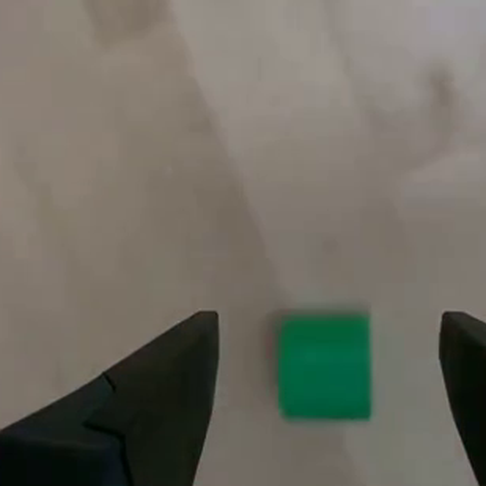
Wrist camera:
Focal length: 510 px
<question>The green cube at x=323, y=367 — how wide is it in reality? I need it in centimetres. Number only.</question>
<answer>3.1</answer>
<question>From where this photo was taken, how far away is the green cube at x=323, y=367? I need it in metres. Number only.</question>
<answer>0.168</answer>
